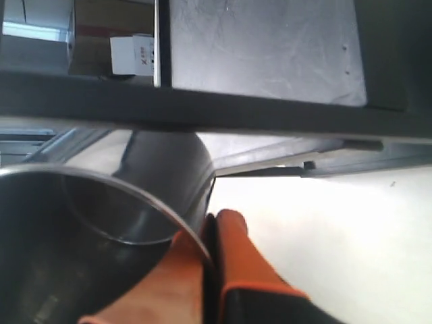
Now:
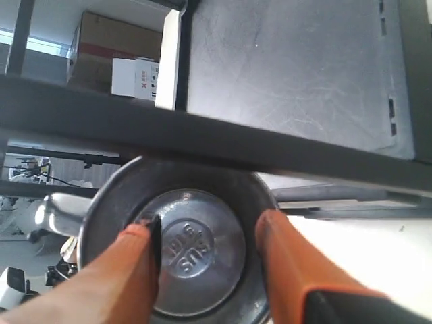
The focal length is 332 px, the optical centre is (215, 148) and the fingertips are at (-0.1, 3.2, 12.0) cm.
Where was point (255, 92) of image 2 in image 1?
[229, 57]
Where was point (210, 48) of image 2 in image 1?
[187, 17]
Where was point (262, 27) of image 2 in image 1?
out of view
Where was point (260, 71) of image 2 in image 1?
[233, 34]
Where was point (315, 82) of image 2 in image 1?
[281, 40]
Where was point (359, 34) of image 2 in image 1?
out of view
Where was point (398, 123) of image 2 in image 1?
[351, 71]
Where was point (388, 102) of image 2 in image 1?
[344, 51]
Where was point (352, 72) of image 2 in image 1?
[313, 26]
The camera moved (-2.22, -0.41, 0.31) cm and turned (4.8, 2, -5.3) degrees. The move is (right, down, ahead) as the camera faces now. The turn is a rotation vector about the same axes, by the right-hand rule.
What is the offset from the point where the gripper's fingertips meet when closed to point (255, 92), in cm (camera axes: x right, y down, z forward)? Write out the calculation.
In image 1: (229, 57)
Lens distortion: small
Without the rotation = (229, 57) rotated by (-4.8, -2, 5.3) degrees = (224, 87)
Disparity in x = 224 - 255 = -31 px
Pixels from centre = 224 - 215 = 9 px
Depth = (focal length * move right - pixels from centre * move ahead) / disparity = (332 * (-2.22) - 9 * 0.31) / (-31) = (-737.04 - 2.79) / (-31) = -739.83 / (-31) = 23.9 cm
Right of the camera = (x - centre x) * depth / focal length = (255 - 215) * 23.9 / 332 = 2.9 cm
Down from the camera = (y - centre y) * depth / focal length = (92 - 148) * 23.9 / 332 = -4.0 cm
From the fingertips = (right, down, depth) - fingertips = (2.9, -4.0, 23.9) - (-0.1, 3.2, 12.0) = (3.0, -7.2, 11.9) cm
Would closing now pinch that exact spot? no
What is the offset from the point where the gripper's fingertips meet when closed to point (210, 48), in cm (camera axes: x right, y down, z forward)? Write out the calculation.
In image 1: (187, 17)
Lens distortion: small
Without the rotation = (187, 17) rotated by (-4.8, -2, 5.3) degrees = (187, 45)
Disparity in x = 187 - 210 = -23 px
Pixels from centre = 187 - 215 = -28 px
Depth = (focal length * move right - pixels from centre * move ahead) / disparity = (332 * (-2.22) - (-28) * 0.31) / (-23) = (-737.04 - (-8.68)) / (-23) = -728.36 / (-23) = 31.7 cm
Right of the camera = (x - centre x) * depth / focal length = (210 - 215) * 31.7 / 332 = -0.5 cm
Down from the camera = (y - centre y) * depth / focal length = (48 - 148) * 31.7 / 332 = -9.5 cm
From the fingertips = (right, down, depth) - fingertips = (-0.5, -9.5, 31.7) - (-0.1, 3.2, 12.0) = (-0.4, -12.7, 19.7) cm
Would closing now pinch that exact spot? no
